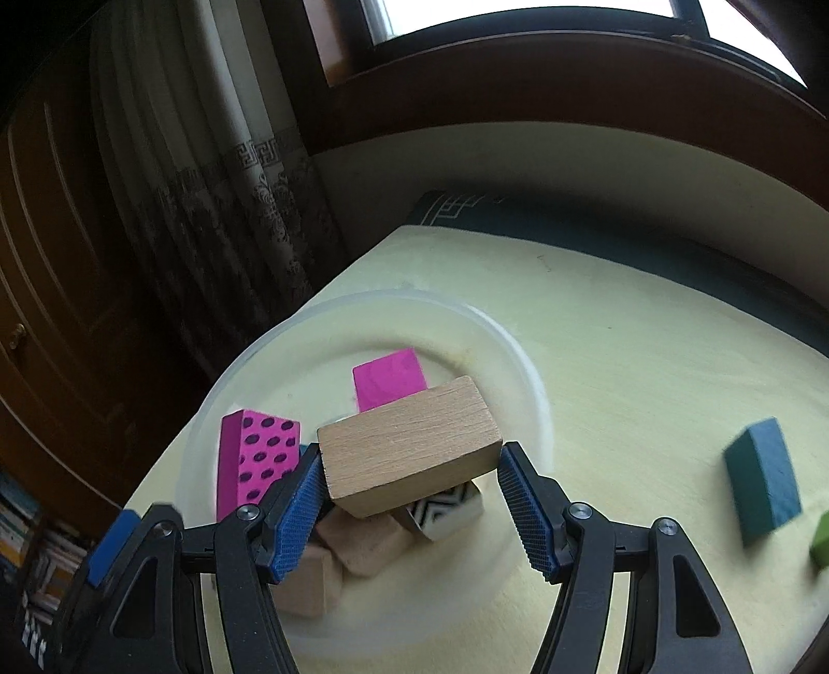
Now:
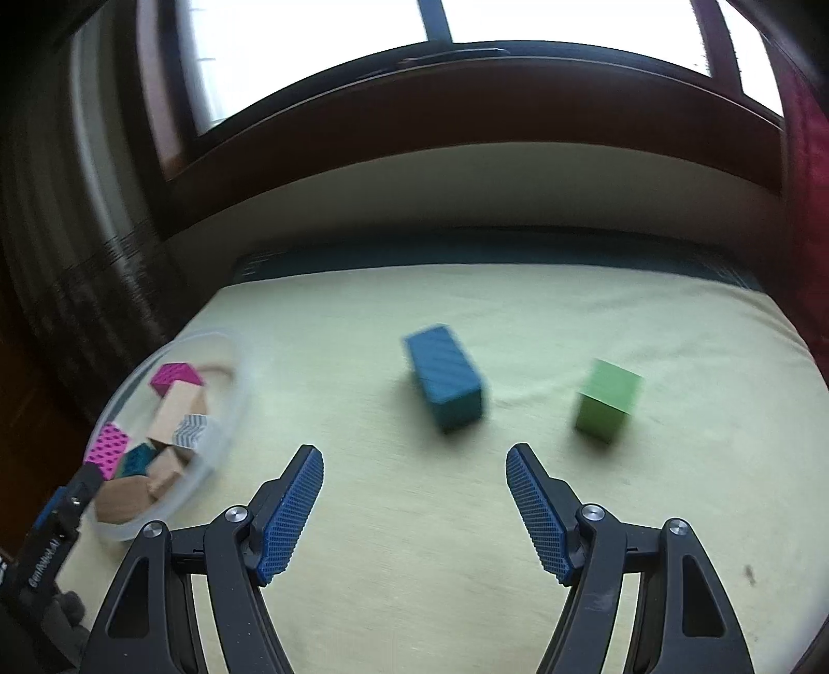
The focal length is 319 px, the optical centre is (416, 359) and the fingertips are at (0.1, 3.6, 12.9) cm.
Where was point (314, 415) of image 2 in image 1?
[619, 489]
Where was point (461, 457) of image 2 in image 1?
[754, 575]
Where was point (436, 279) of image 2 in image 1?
[712, 320]
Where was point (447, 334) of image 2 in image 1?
[780, 435]
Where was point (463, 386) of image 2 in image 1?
[791, 510]
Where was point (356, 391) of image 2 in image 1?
[666, 466]
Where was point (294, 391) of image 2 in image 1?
[579, 437]
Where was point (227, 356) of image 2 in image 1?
[448, 339]
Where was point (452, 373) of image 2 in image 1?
[784, 491]
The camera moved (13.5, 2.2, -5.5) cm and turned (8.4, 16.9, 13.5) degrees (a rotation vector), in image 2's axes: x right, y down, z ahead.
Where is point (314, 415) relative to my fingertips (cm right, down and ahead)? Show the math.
Same point in image 1: (619, 489)
Lens distortion: too large to triangulate
Depth ≈ 19.8 cm
Right of the camera ≈ -6.6 cm
Down from the camera ≈ 3.6 cm
From the fingertips = (right, down, depth) - fingertips = (-6.6, 3.6, 19.8) - (0.1, 3.6, 12.9) = (-6.7, 0.0, 6.9) cm
Would the fingertips close on that exact spot? no
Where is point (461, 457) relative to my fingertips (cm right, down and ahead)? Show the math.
Same point in image 1: (754, 575)
Lens distortion: too large to triangulate
Depth ≈ 15.7 cm
Right of the camera ≈ 2.3 cm
Down from the camera ≈ 5.0 cm
From the fingertips = (right, down, depth) - fingertips = (2.3, 5.0, 15.7) - (0.1, 3.6, 12.9) = (2.2, 1.4, 2.8) cm
Would the fingertips close on that exact spot? no
